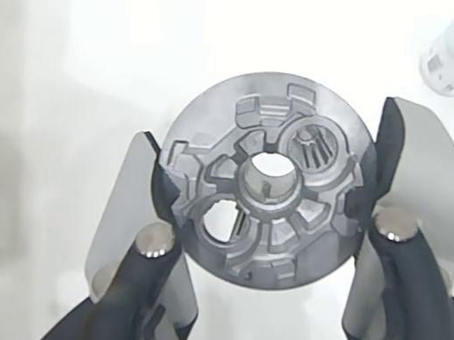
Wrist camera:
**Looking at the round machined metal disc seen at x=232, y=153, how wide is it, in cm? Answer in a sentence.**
The width of the round machined metal disc seen at x=232, y=153 is 5.0 cm.

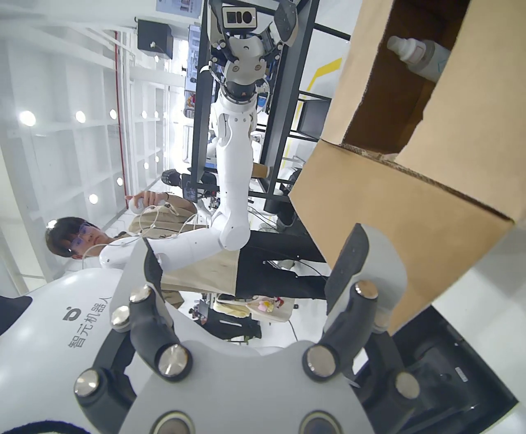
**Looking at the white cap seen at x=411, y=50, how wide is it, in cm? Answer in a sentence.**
The width of the white cap seen at x=411, y=50 is 2.5 cm.

